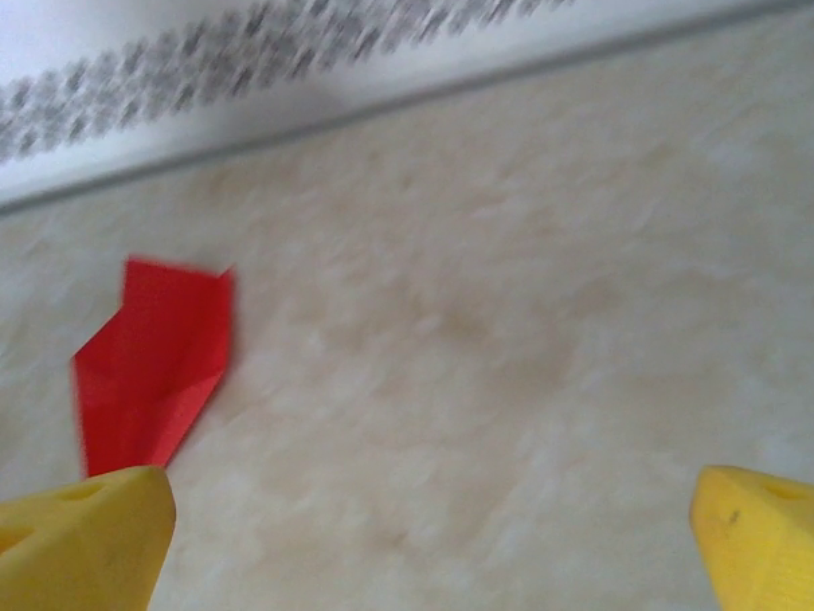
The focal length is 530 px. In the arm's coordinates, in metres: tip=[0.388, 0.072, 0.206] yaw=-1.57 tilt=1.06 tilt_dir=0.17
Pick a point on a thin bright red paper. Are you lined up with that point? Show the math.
Thin bright red paper: pixel (148, 372)
Going straight down, the gripper lands at: (548, 587)
Offset right in the picture ≈ -0.249 m
Offset up in the picture ≈ 0.133 m
Picture right, in the arm's axes = (cos(yaw), sin(yaw)) = (cos(-1.57), sin(-1.57)) = (0.001, -1.000)
Picture up, in the arm's axes = (-sin(yaw), cos(yaw)) = (1.000, 0.001)
Move = offset right · picture right + offset up · picture up = -0.249 · (0.001, -1.000) + 0.133 · (1.000, 0.001) = (0.133, 0.249) m
New position = tip + move = (0.388, 0.072) + (0.133, 0.249) = (0.521, 0.321) m
Distance to move = √(0.133² + 0.249²) = 0.282 m
Lined up (within 0.02 m)? 0.282 ≥ 0.02, so no
